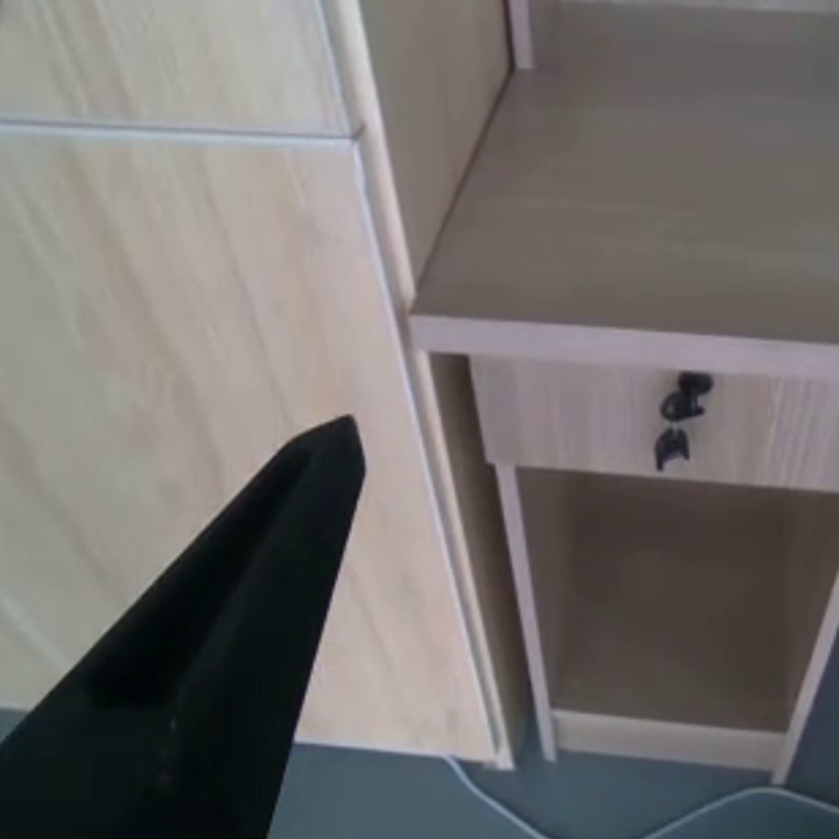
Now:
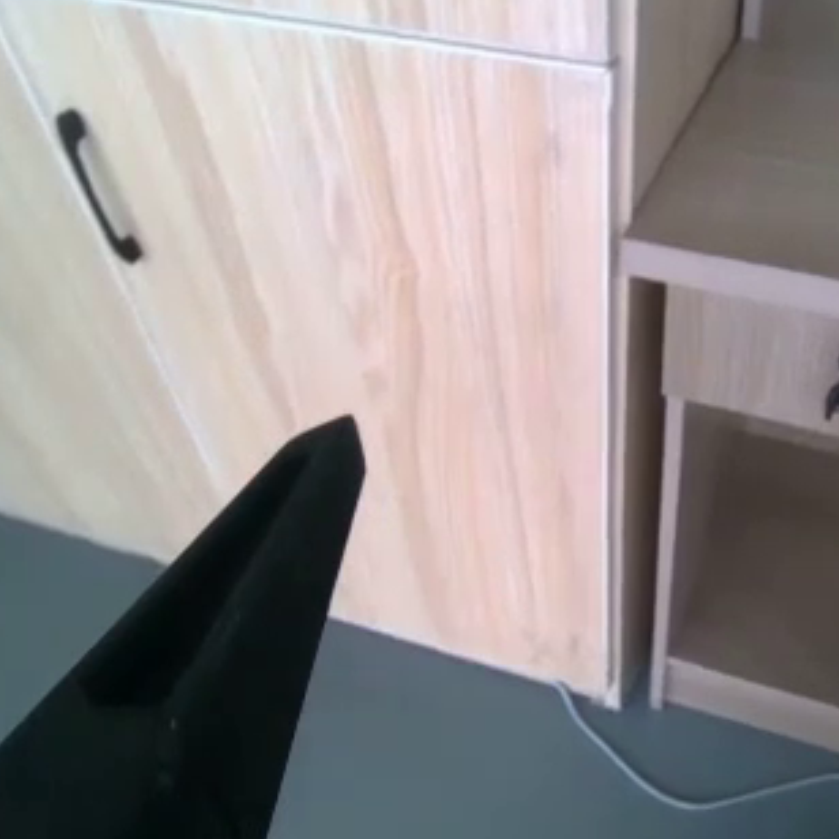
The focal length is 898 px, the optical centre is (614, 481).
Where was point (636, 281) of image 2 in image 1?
[435, 357]
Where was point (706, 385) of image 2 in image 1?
[532, 449]
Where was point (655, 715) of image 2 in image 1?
[551, 767]
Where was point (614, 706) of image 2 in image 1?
[507, 767]
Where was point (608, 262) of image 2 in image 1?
[400, 340]
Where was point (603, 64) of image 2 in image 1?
[346, 135]
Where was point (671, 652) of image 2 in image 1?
[555, 706]
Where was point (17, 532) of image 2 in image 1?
out of view
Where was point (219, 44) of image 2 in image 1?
out of view
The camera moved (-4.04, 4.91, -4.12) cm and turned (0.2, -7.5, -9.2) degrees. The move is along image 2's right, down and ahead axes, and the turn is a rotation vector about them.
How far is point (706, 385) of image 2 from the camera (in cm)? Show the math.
In image 1: (532, 449)
Lens distortion: small
With the camera's turn undone = (532, 449) rotated by (-0.2, 7.5, 9.2) degrees = (655, 449)
Shift in y = 449 − 385 = 64 px
Pixels from centre = 449 − 481 = -32 px
Depth = (focal length × move down − pixels from centre × move ahead) / shift = (898 × 4.91 − (-32) × (-4.12)) / 64 = (4409.18 − 131.84) / 64 = 4277.34 / 64 = 66.8 cm
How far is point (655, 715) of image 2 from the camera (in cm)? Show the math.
In image 1: (551, 767)
Lens distortion: small
With the camera's turn undone = (551, 767) rotated by (-0.2, 7.5, 9.2) degrees = (623, 765)
Shift in y = 765 − 715 = 50 px
Pixels from centre = 765 − 481 = 284 px
Depth = (focal length × move down − pixels from centre × move ahead) / shift = (898 × 4.91 − 284 × (-4.12)) / 50 = (4409.18 − (-1170.08)) / 50 = 5579.26 / 50 = 111.6 cm
